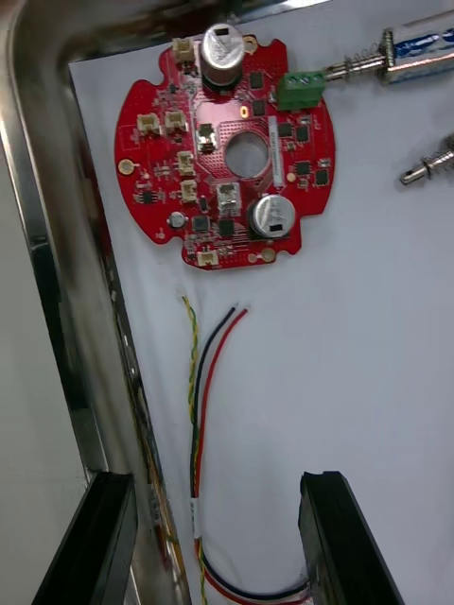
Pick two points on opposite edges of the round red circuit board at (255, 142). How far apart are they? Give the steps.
Real size ≈ 9.0 cm
Edges: (114, 158), (333, 134)
Size in pixels = sqrt((333 - 114)^2 + (158 - 134)^2) = 220 px
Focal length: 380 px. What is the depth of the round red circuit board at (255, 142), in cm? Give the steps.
Distance from the camera = focal length * real size / size in pixels = 380 * 9.0 / 220 = 15.5 cm
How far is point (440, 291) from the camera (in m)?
0.159
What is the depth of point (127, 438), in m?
0.172
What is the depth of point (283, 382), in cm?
17.4
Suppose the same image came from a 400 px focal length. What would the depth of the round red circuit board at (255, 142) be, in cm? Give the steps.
Distance from the camera = focal length * real size / size in pixels = 400 * 9.0 / 220 = 16.4 cm
